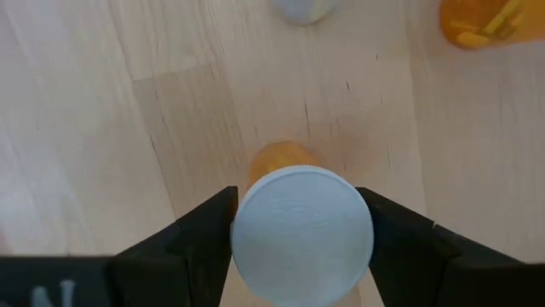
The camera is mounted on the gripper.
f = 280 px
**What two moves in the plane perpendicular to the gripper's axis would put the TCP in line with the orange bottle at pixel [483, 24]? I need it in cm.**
9.0 centimetres right, 6.8 centimetres up.

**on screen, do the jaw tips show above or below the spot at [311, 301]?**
Above.

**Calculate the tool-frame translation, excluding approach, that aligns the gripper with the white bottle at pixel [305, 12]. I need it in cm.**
0.6 centimetres right, 7.3 centimetres up.

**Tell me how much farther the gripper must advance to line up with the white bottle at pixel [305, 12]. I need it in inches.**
Approximately 2.1 inches.

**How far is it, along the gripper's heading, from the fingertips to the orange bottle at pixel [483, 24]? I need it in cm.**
Approximately 4.7 centimetres.

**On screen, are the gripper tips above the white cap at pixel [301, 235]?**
Yes.

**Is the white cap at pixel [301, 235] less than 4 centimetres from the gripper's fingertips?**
Yes.

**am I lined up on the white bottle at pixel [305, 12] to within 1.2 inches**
No.

